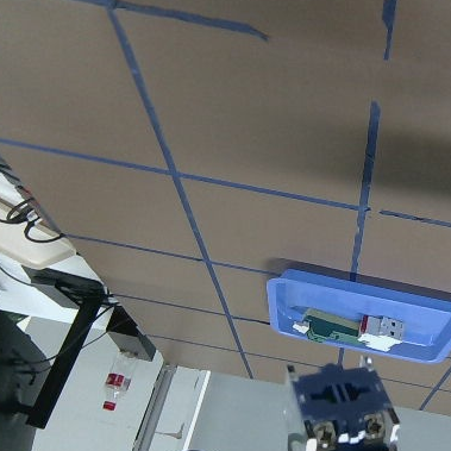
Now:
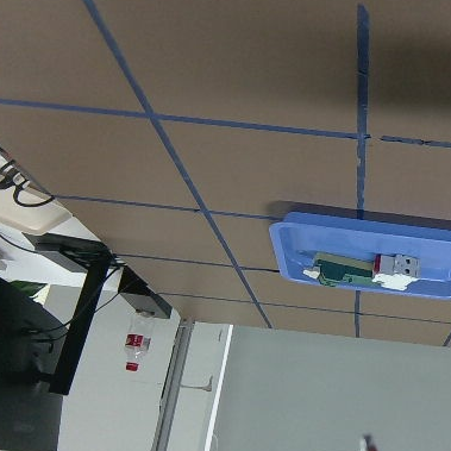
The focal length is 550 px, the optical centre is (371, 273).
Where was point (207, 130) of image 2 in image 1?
[223, 190]
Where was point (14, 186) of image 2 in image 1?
[27, 222]
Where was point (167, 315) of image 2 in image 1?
[150, 357]
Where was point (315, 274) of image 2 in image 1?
[305, 329]
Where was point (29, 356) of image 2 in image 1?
[11, 386]
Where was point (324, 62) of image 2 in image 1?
[337, 144]
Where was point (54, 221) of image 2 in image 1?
[56, 258]
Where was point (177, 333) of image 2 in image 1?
[159, 376]
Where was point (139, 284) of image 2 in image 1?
[129, 325]
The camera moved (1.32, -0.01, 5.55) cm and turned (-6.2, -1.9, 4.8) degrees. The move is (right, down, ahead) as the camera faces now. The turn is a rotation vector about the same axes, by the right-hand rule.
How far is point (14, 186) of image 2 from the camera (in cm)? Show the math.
Match in image 1: (27, 222)
Lens distortion: small
Without the rotation = (27, 222) rotated by (6.2, 1.9, -4.8) degrees = (42, 191)
Parallax in x = 42 - 14 = 28 px
Pixels from centre = 42 - 371 = -329 px
Depth = (focal length · move right - pixels from centre · move ahead) / parallax = (550 · 1.32 - (-329) · 5.55) / 28 = (726 - (-1825.95)) / 28 = 2551.95 / 28 = 91.1 cm
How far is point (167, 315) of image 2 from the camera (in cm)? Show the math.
Match in image 1: (150, 357)
Lens distortion: small
Without the rotation = (150, 357) rotated by (6.2, 1.9, -4.8) degrees = (179, 313)
Parallax in x = 179 - 167 = 12 px
Pixels from centre = 179 - 371 = -192 px
Depth = (focal length · move right - pixels from centre · move ahead) / parallax = (550 · 1.32 - (-192) · 5.55) / 12 = (726 - (-1065.6)) / 12 = 1791.6 / 12 = 149.3 cm
